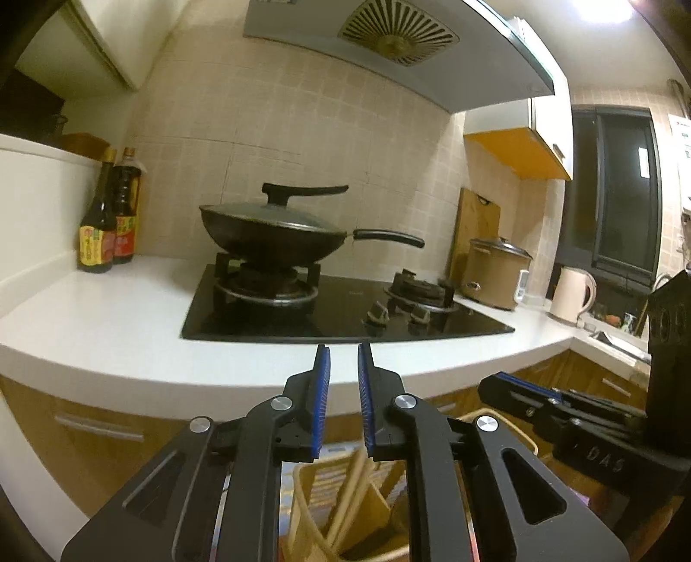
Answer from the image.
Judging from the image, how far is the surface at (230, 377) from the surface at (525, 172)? 1.559 metres
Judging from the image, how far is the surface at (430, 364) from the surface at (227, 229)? 0.384 metres
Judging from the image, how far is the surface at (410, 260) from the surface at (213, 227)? 0.769 metres
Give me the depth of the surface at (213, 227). 0.421 metres
